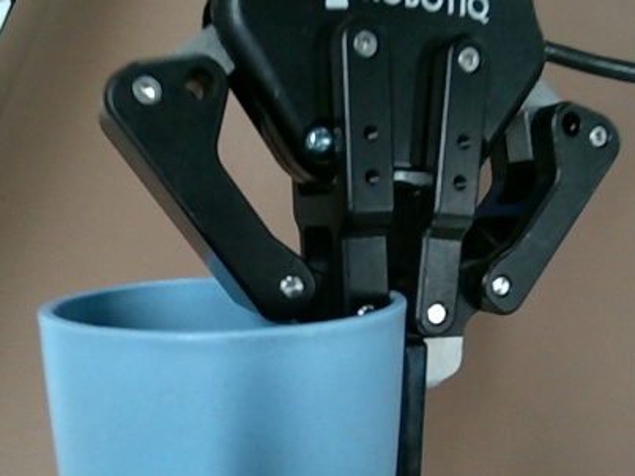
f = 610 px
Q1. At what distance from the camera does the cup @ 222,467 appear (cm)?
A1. about 11.0 centimetres

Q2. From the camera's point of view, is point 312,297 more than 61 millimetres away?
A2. yes

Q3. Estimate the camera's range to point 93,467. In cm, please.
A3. about 11.4 centimetres

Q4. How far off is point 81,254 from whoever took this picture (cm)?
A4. about 58.8 centimetres

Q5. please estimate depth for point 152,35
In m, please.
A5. about 0.694 metres

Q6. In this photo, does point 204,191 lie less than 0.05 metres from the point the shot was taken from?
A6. no

